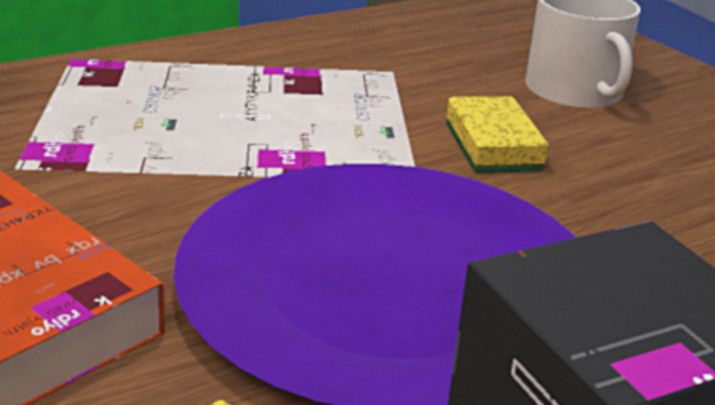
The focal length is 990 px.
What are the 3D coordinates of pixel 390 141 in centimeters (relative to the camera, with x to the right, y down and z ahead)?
(2.7, -5.0, 80.7)

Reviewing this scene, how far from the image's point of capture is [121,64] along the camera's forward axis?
903 mm

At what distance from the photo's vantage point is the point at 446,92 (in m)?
0.901

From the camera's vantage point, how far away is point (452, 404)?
32.1 centimetres

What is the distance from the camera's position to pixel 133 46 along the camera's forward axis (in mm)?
944

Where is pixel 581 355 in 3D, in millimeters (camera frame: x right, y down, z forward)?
(58, 40, 262)

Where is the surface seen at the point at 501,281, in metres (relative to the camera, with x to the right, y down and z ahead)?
(0.042, 0.023, 0.288)

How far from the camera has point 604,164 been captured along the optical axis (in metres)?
0.799

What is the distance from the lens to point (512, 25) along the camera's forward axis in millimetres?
1070

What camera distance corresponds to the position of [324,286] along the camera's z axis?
0.620m

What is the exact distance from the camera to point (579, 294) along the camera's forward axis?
0.937 ft

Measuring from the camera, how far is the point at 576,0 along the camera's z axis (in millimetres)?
933
